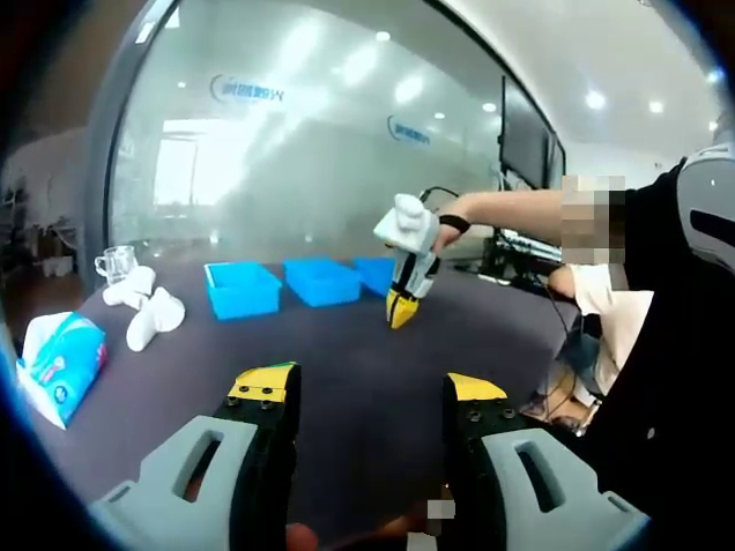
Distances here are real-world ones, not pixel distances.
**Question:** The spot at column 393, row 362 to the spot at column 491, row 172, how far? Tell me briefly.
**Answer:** Roughly 1.45 m in a straight line.

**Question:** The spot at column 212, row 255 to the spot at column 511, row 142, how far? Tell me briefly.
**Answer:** Roughly 1.05 m in a straight line.

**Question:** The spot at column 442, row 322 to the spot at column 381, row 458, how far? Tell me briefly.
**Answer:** Roughly 0.30 m in a straight line.

